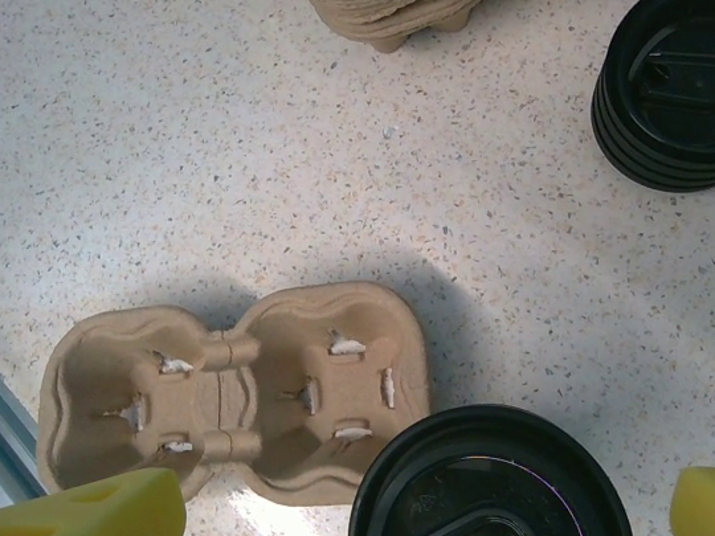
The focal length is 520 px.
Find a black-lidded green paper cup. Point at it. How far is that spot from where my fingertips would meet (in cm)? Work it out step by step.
Where the fingertips would meet: pixel (425, 494), depth ~ 9.3 cm
Black-lidded green paper cup: pixel (521, 489), depth ~ 15.3 cm
Forward = object depth - fingertip depth = 15.3 - 9.3 = 6.0 cm
Right of the fingertips ~ 2.9 cm
Down from the fingertips ~ 2.1 cm
Distance = sqrt(forward**2 + right**2 + down**2) = sqrt(6.0**2 + 2.9**2 + 2.1**2) = 7.0 cm
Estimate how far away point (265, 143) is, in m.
0.331
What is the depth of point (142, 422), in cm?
30.8
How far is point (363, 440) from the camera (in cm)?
27.4
